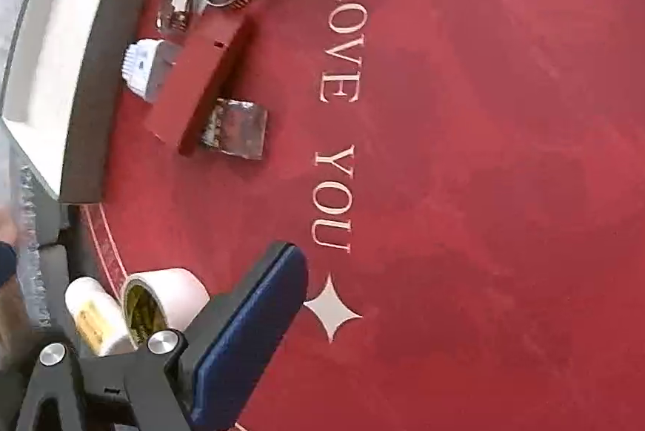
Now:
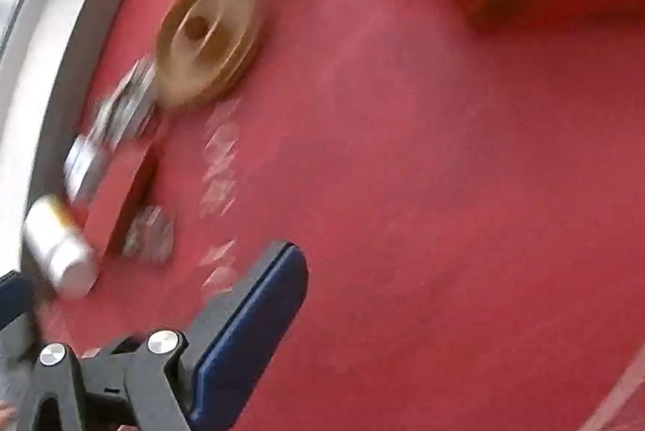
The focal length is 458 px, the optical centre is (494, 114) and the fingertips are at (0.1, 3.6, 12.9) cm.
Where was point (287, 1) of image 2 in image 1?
out of view
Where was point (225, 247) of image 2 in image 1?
[341, 152]
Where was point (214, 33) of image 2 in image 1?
out of view
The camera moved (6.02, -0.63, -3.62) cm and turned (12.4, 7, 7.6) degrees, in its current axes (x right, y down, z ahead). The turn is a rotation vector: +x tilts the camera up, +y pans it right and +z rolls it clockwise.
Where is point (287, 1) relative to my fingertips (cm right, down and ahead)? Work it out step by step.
Match in image 1: out of view, so can't triangulate
Depth by eye ≈ 23.6 cm
Right of the camera ≈ -11.8 cm
Down from the camera ≈ -6.4 cm
Offset = (right, down, depth) - fingertips = (-11.8, -6.4, 23.6) - (0.1, 3.6, 12.9) = (-11.9, -10.0, 10.7) cm
If I closed now, would that point be between the fingertips? no
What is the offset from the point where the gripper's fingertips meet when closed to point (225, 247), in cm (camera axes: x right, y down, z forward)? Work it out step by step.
Match in image 1: (341, 152)
Lens distortion: too large to triangulate
Depth by eye ≈ 19.3 cm
Right of the camera ≈ -13.4 cm
Down from the camera ≈ 6.6 cm
Offset = (right, down, depth) - fingertips = (-13.4, 6.6, 19.3) - (0.1, 3.6, 12.9) = (-13.5, 3.0, 6.4) cm
If I closed now, would that point be between the fingertips? no
